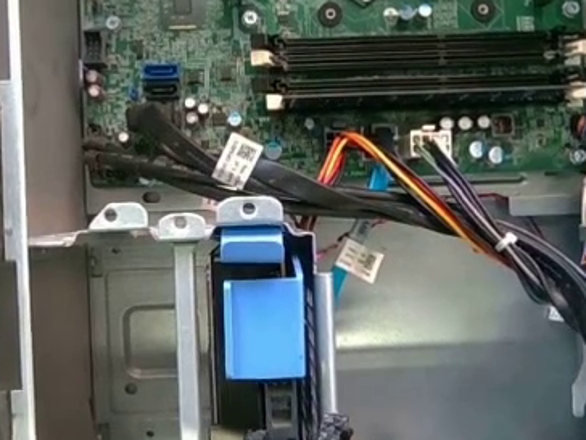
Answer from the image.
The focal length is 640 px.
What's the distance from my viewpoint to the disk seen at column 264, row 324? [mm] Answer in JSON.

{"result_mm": 167}

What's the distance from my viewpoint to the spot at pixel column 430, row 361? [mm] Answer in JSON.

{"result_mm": 331}

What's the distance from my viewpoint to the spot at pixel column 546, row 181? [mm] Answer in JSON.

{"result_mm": 326}

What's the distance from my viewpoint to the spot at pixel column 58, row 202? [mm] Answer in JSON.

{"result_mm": 245}

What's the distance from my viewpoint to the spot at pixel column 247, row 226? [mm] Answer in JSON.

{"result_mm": 168}

